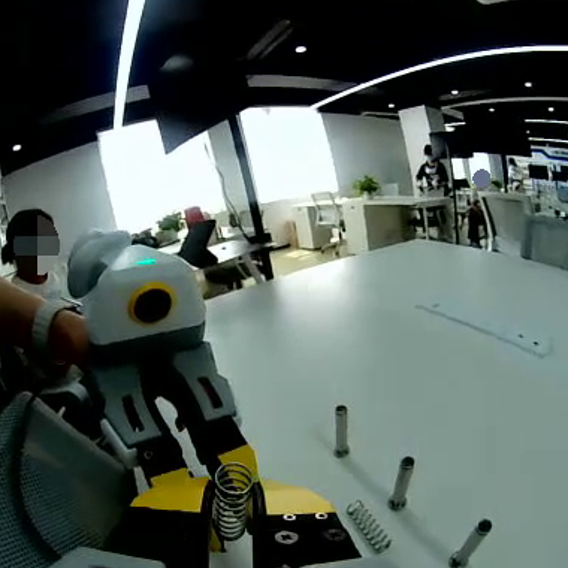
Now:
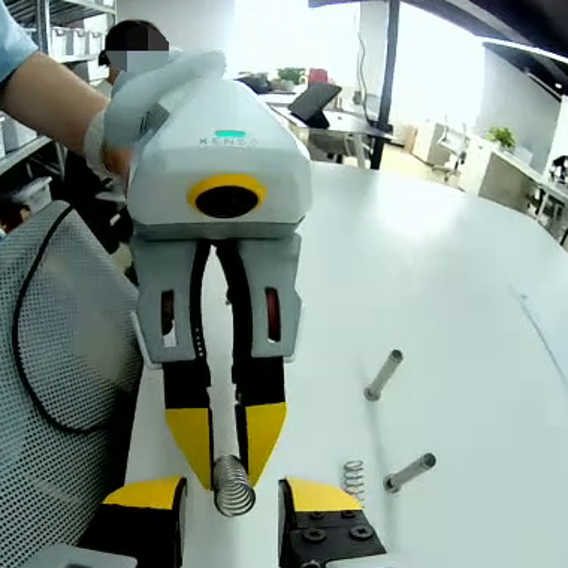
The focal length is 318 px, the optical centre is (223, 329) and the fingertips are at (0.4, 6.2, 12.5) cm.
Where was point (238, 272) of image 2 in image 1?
[175, 379]
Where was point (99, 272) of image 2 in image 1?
[75, 448]
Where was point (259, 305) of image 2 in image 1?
[198, 390]
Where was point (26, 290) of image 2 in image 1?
[20, 470]
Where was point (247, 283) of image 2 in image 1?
[185, 380]
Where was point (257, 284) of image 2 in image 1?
[192, 378]
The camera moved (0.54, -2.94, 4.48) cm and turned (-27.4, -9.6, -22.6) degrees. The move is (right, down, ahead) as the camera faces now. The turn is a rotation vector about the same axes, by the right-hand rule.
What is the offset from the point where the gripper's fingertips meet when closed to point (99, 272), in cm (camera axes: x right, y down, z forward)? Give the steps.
Same point in image 1: (75, 448)
Lens distortion: too large to triangulate
Depth by eye ~ 28.3 cm
Right of the camera ~ -11.8 cm
Down from the camera ~ -5.4 cm
From the fingertips = (right, down, depth) - fingertips = (-11.8, -5.4, 28.3) - (0.4, 6.2, 12.5) = (-12.2, -11.6, 15.8) cm
Between the fingers? no
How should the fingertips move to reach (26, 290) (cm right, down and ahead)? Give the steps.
Same point in image 1: (20, 470)
Lens distortion: too large to triangulate
Depth by eye ~ 21.0 cm
Right of the camera ~ -15.3 cm
Down from the camera ~ -3.0 cm
From the fingertips = (right, down, depth) - fingertips = (-15.3, -3.0, 21.0) - (0.4, 6.2, 12.5) = (-15.7, -9.2, 8.5) cm
Between the fingers? no
